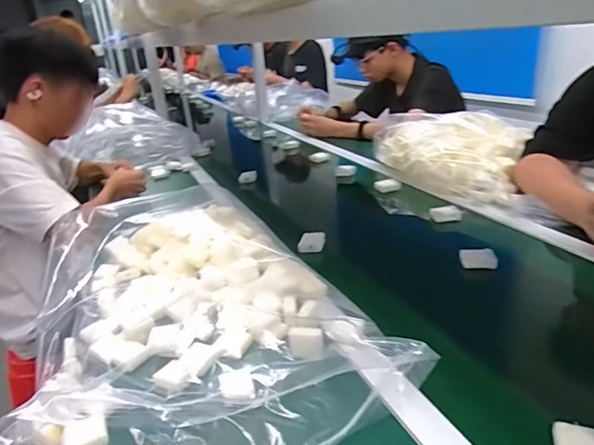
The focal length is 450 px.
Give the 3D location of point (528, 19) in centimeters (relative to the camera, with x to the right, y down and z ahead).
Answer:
(101.2, -89.1, 204.4)

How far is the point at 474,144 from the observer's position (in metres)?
1.13

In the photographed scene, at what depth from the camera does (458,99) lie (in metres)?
1.90

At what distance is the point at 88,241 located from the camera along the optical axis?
880 mm

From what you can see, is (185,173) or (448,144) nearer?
(448,144)

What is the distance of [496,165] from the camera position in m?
1.07

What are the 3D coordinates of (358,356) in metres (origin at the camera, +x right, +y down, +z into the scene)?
(0.068, 0.151, 0.511)

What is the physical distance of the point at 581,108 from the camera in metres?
1.02

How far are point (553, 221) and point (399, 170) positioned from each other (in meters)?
0.42

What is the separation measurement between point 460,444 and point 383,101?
1854 mm

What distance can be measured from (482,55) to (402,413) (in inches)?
85.91

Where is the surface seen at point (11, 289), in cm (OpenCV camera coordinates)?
(-84.0, 19.8, 127.2)

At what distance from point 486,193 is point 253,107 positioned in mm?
1986

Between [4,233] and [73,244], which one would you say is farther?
[4,233]

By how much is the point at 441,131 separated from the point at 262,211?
3.572ft

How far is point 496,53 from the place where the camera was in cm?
221.7

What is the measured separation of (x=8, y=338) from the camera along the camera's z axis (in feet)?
4.52

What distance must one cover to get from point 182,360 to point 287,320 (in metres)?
0.15

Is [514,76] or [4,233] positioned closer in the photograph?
[4,233]

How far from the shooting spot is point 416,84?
1856 millimetres

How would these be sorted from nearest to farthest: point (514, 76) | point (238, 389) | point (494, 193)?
point (238, 389), point (494, 193), point (514, 76)

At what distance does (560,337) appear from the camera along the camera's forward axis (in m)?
1.17

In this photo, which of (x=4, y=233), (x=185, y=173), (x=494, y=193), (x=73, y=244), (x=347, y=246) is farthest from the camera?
(x=347, y=246)
